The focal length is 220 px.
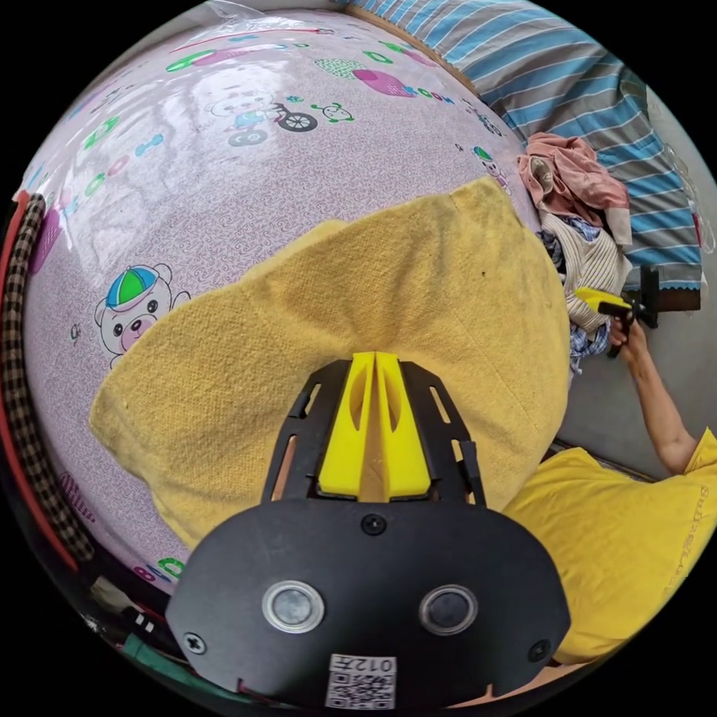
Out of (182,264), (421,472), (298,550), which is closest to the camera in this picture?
(298,550)

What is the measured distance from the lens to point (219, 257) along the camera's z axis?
0.211m

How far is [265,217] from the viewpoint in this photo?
0.745ft

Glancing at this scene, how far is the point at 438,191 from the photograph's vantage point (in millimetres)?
325

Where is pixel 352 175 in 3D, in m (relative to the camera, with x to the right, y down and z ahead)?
(-0.013, -0.277, 0.264)

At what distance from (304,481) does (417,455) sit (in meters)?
0.040

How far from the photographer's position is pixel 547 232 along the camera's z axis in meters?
0.444

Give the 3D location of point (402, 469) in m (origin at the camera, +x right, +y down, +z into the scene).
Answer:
(0.015, 0.037, 0.067)

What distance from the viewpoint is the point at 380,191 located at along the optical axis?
0.281 metres

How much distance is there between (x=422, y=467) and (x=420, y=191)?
16.41 inches

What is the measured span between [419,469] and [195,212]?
342mm

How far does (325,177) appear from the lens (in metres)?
0.250

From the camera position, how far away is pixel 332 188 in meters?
0.254

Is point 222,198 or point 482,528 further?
point 222,198

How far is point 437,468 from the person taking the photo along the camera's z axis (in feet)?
0.215

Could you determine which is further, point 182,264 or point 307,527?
point 182,264

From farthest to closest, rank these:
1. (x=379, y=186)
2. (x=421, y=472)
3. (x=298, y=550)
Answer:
(x=379, y=186)
(x=421, y=472)
(x=298, y=550)

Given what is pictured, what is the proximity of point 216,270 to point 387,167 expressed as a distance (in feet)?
1.025

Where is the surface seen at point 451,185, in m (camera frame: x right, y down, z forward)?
(0.183, -0.351, 0.335)

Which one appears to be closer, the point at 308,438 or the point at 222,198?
the point at 308,438

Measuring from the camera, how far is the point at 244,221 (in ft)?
0.715

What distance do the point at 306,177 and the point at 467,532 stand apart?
1.225 feet

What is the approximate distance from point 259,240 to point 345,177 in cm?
16.4
